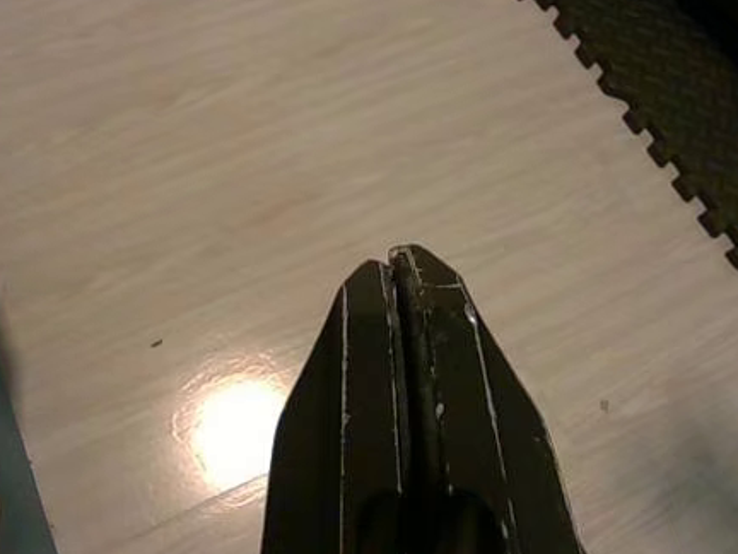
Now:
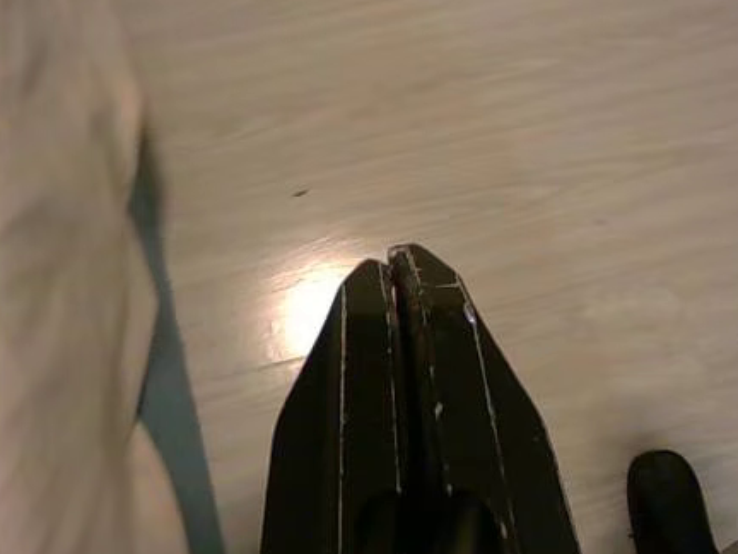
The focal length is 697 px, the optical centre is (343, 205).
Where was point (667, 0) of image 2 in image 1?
[475, 104]
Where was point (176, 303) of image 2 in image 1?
[40, 484]
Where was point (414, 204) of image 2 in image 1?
[273, 333]
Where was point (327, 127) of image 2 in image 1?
[177, 271]
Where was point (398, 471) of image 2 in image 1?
on the gripper
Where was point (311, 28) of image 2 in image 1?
[150, 176]
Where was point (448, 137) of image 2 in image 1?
[297, 261]
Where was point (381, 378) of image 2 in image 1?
on the gripper
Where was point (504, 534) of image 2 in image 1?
on the gripper
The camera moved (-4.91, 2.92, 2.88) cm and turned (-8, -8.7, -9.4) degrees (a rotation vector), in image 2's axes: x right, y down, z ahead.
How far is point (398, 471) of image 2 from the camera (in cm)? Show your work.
In image 1: it moves with the camera, so can't triangulate
Estimated depth: about 6.9 cm
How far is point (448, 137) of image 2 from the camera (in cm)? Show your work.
In image 1: (297, 261)
Lens distortion: small
Corrected for the turn = (297, 261) rotated by (8, 8.7, 9.4) degrees = (402, 164)
Parallax in x = 402 - 448 = -46 px
Pixels from centre = 402 - 343 = 59 px
Depth = (focal length * move right - pixels from centre * move ahead) / parallax = (697 * (-4.91) - 59 * 2.88) / (-46) = (-3422.27 - 169.92) / (-46) = -3592.19 / (-46) = 78.1 cm
